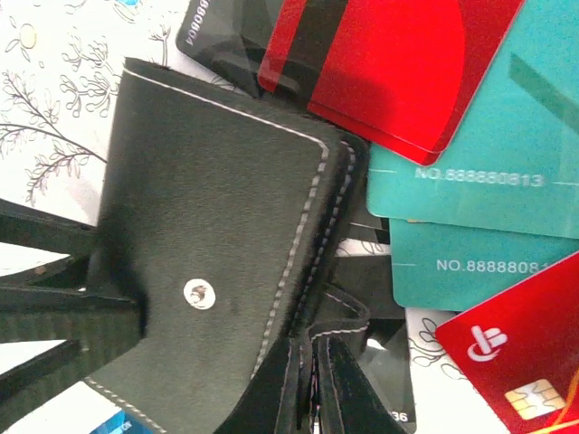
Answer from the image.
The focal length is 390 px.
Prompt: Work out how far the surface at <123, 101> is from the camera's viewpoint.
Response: 10.7cm.

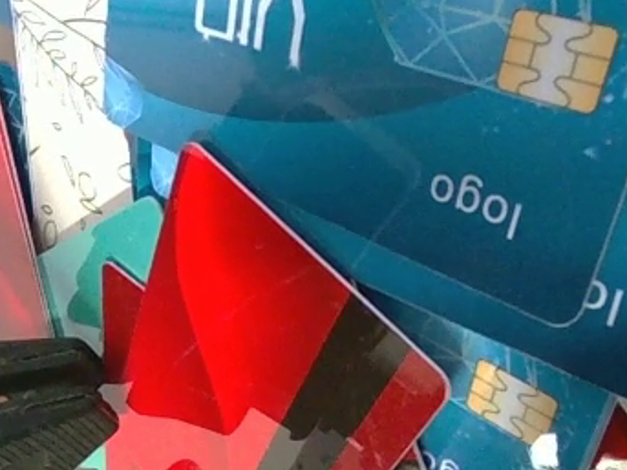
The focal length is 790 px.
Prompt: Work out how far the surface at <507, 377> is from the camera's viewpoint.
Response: 10.0cm.

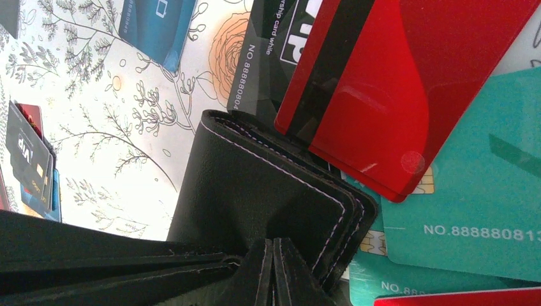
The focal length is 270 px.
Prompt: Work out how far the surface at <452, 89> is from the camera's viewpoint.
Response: 7.6cm.

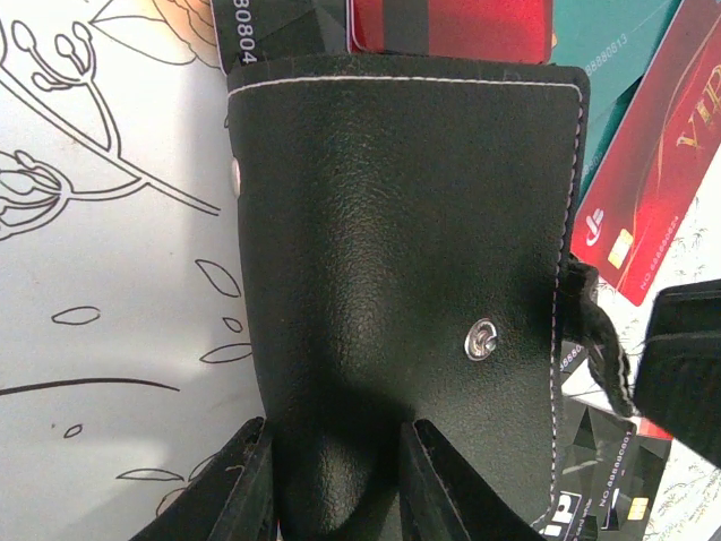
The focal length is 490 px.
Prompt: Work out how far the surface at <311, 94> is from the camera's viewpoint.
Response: 6.9cm.

